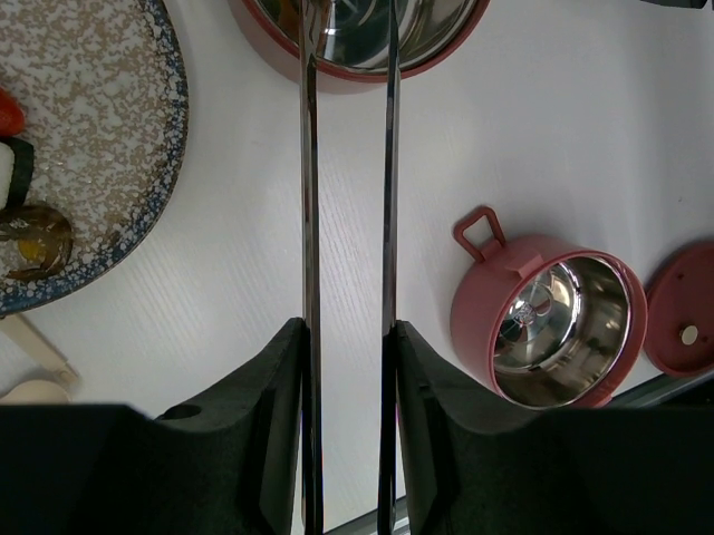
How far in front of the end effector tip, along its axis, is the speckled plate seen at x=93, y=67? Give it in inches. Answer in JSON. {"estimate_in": 7.2}
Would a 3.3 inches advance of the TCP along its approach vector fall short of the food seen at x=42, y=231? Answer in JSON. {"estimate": true}
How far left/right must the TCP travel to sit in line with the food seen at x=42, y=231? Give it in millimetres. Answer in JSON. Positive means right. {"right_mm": -199}
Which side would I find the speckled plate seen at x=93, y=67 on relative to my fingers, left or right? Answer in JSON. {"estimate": "left"}
